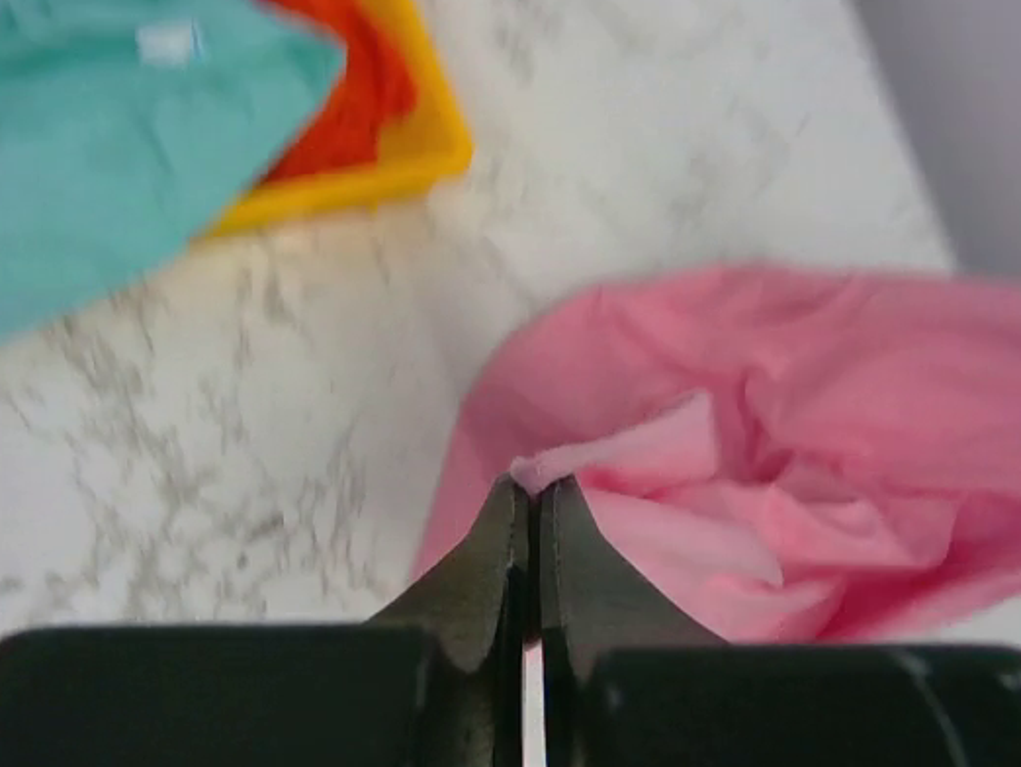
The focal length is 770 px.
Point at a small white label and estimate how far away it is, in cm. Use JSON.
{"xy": [167, 42], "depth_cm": 38.3}
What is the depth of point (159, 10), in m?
0.384
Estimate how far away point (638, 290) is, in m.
0.546
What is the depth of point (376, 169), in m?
0.450
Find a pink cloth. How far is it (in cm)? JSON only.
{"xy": [828, 456], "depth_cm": 48.5}
